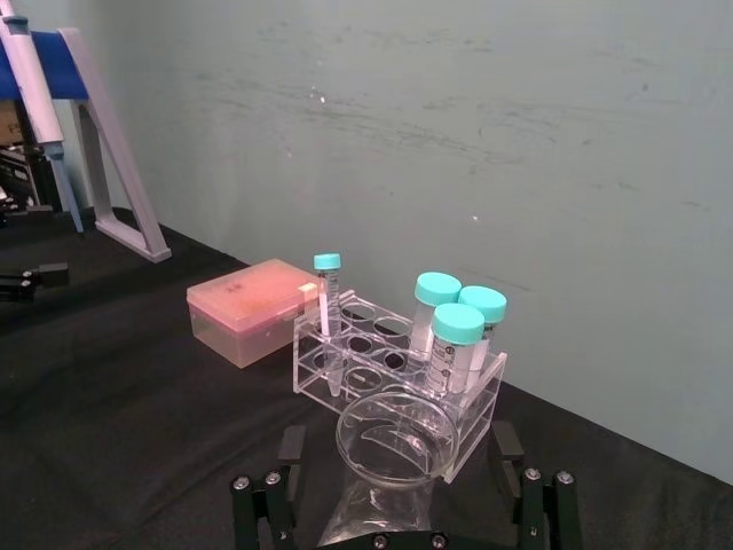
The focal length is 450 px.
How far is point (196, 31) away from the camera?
93.6 cm

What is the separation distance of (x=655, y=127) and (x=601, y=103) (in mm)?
67

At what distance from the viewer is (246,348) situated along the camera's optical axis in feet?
1.351

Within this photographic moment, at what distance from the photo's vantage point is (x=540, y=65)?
0.573 m

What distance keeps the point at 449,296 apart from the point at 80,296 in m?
0.426

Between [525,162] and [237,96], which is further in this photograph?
[237,96]

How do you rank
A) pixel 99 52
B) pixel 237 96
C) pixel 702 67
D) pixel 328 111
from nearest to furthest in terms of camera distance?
pixel 702 67 < pixel 328 111 < pixel 237 96 < pixel 99 52

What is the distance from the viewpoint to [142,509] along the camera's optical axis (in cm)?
29.3

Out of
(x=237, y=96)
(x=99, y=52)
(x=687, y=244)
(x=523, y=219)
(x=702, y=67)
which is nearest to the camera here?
(x=702, y=67)

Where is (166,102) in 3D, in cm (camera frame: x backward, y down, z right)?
(-107.8, -41.7, -47.9)

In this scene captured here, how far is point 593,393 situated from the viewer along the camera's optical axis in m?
0.670

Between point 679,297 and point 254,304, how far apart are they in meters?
0.518

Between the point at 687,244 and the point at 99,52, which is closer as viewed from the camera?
the point at 687,244

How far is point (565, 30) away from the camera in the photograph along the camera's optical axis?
54.4 cm

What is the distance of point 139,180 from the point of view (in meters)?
0.569

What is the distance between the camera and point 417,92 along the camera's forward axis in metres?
0.684

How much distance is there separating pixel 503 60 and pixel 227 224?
2.407 ft

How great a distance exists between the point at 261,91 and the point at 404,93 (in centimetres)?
32.9

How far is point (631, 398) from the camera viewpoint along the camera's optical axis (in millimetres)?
638

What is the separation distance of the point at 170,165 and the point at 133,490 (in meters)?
1.015

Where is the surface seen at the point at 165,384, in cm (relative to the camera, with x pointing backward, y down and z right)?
(-39.3, 9.5, -17.5)

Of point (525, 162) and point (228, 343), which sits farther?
point (525, 162)

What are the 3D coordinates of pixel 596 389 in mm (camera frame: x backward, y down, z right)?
(-665, 168, 342)
